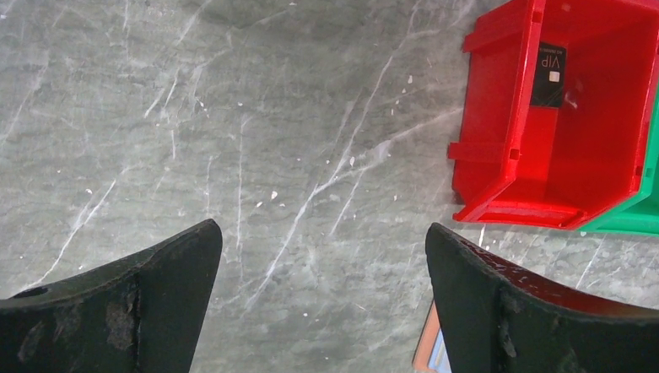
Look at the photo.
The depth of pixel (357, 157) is 294 millimeters.
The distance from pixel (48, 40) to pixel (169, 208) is 132 millimeters.
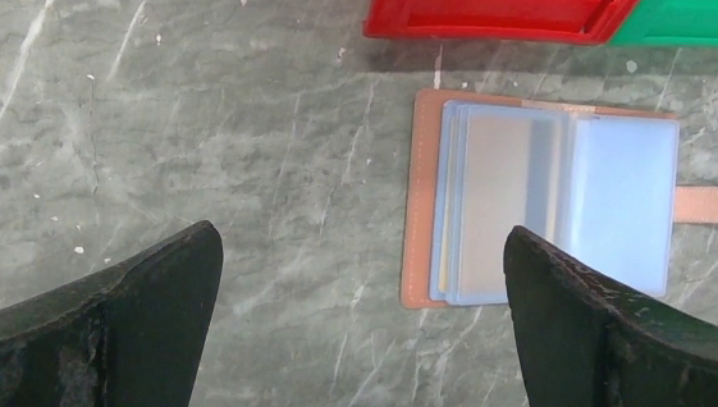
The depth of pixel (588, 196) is 282 millimeters.
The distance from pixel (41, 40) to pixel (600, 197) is 264 millimeters.
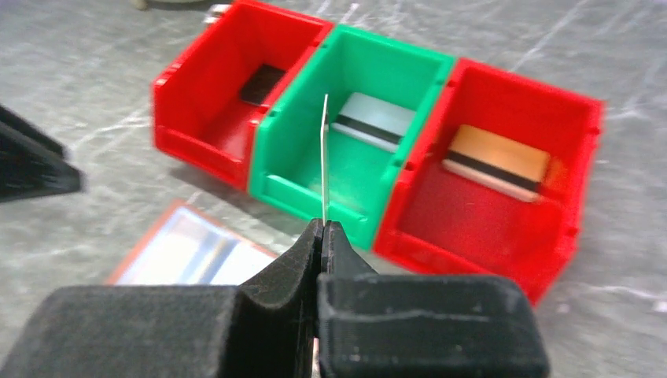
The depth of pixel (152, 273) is 308 millimeters.
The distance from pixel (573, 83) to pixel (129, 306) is 460 millimeters.
